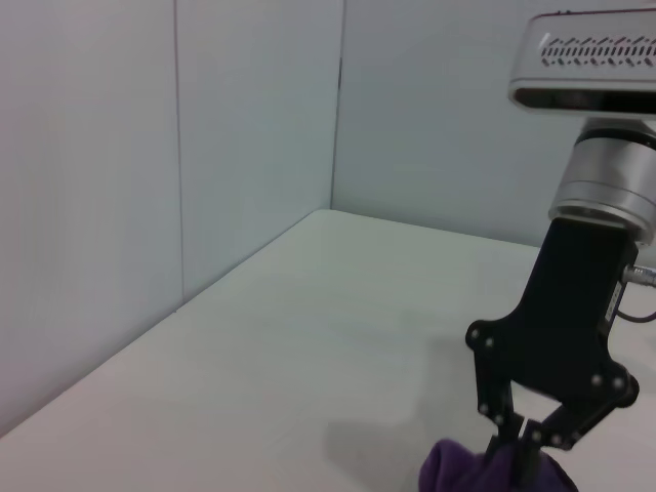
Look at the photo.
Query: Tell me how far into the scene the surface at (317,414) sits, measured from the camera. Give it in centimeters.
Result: around 51.9 centimeters
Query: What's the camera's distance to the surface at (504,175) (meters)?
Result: around 0.909 meters
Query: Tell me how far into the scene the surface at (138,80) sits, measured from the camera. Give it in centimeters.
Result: around 53.7 centimeters
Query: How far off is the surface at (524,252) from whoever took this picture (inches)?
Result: around 34.7 inches
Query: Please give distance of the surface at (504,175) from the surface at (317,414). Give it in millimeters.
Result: around 533 millimeters
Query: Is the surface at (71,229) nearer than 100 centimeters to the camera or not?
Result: yes
